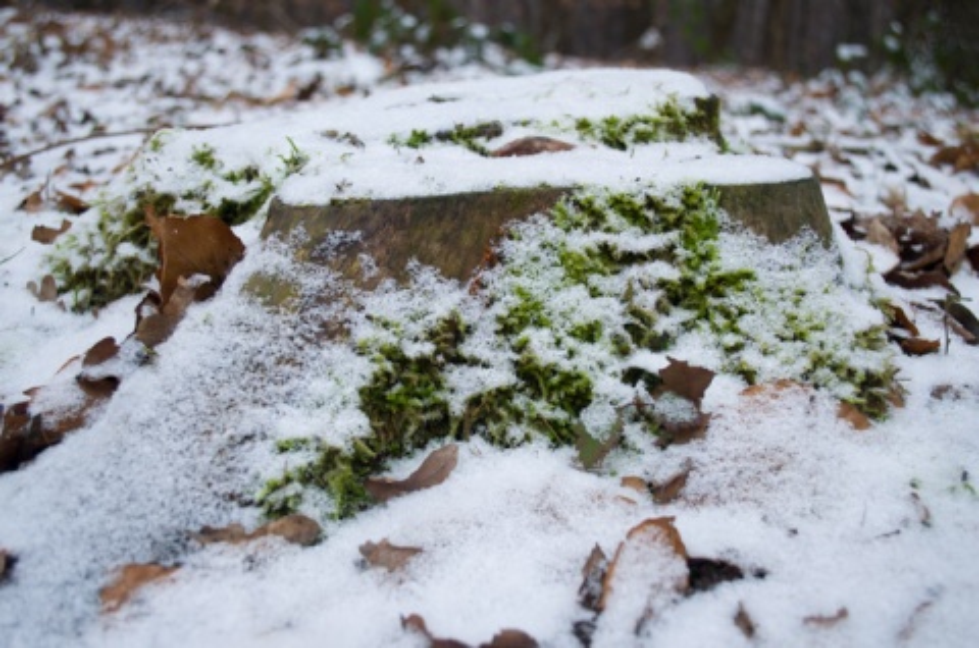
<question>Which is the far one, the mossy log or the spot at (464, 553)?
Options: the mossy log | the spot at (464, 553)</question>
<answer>the mossy log</answer>
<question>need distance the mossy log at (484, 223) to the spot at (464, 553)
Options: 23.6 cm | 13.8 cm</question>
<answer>23.6 cm</answer>
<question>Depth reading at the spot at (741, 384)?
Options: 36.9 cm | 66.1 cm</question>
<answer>66.1 cm</answer>
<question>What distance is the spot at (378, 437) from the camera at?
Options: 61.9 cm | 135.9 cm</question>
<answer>61.9 cm</answer>
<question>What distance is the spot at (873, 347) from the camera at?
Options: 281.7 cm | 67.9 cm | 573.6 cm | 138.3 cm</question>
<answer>67.9 cm</answer>
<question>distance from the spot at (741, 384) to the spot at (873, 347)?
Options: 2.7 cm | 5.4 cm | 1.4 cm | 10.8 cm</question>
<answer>10.8 cm</answer>
